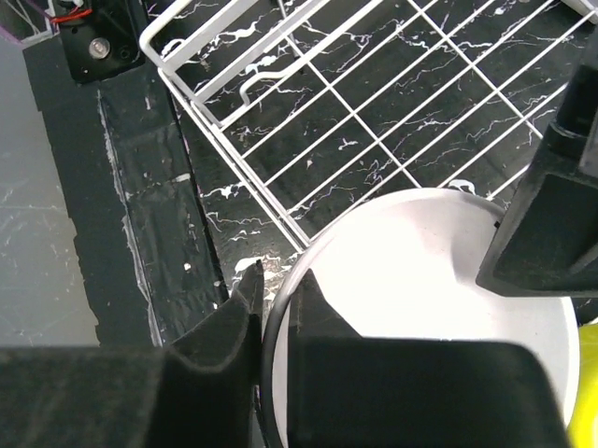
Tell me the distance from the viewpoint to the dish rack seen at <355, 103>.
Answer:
0.336 m
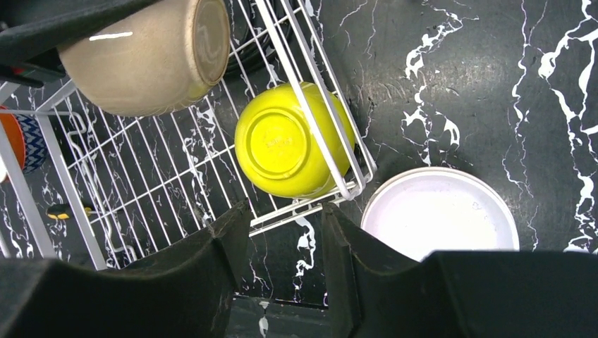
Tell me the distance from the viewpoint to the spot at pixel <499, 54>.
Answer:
0.265 m
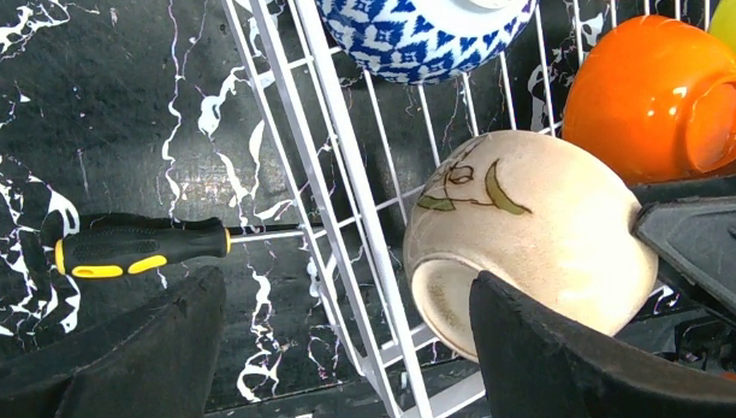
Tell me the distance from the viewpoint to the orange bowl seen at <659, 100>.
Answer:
0.276 m
